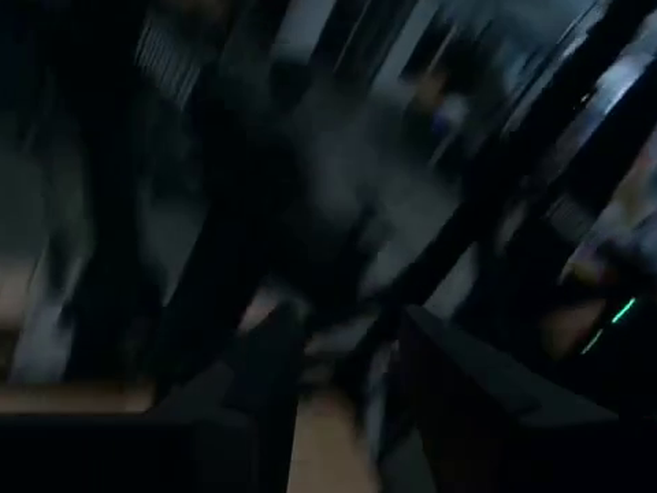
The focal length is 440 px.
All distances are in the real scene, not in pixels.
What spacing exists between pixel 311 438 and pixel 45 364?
1.127 ft

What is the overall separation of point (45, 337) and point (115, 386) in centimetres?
10.0

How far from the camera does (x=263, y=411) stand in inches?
2.51

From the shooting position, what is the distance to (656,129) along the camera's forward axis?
195.4cm

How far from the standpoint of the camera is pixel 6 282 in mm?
545

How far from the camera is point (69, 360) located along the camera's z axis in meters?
0.505

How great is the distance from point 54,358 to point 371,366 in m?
0.420

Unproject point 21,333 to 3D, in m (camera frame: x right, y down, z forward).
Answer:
(-0.358, 0.101, 0.500)

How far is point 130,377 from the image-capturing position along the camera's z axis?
531 mm

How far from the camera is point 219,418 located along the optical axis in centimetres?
5.7

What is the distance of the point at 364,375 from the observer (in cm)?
67.2

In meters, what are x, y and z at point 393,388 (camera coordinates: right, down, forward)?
(0.110, 0.239, 0.749)

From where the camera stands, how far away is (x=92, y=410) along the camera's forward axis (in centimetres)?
48.2

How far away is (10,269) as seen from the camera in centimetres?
56.6

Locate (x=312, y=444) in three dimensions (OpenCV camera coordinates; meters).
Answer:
(-0.021, 0.268, 0.595)

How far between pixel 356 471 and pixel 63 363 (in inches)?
15.61

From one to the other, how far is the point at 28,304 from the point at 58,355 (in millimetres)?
85

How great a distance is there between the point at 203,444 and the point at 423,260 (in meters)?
0.555
